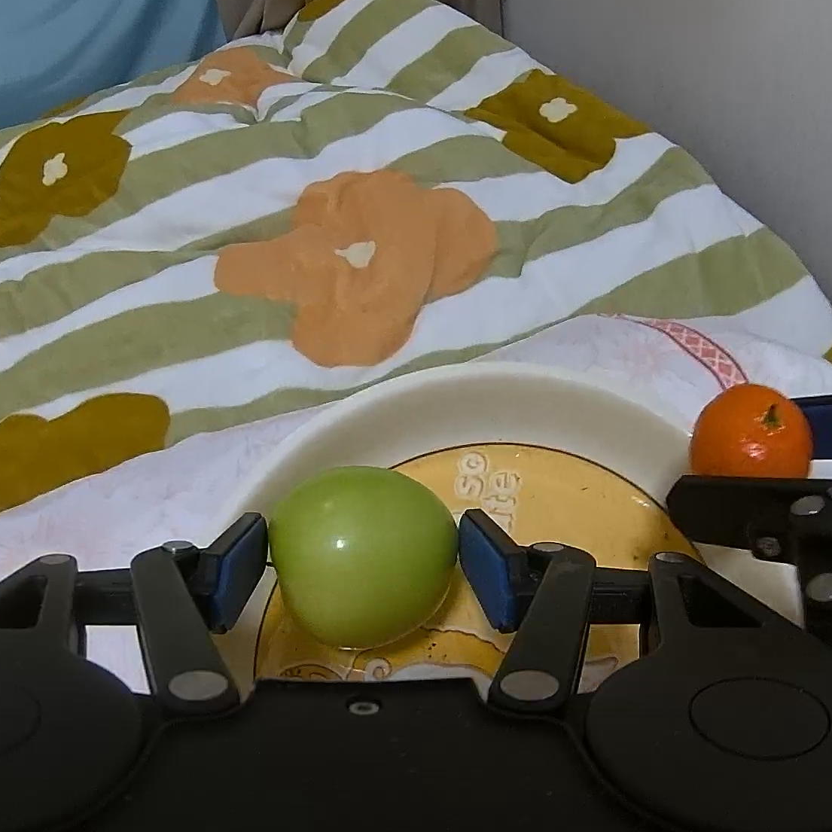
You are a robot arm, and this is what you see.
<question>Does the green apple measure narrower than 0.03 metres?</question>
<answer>No.</answer>
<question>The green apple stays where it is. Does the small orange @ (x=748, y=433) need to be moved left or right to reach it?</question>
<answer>Left.</answer>
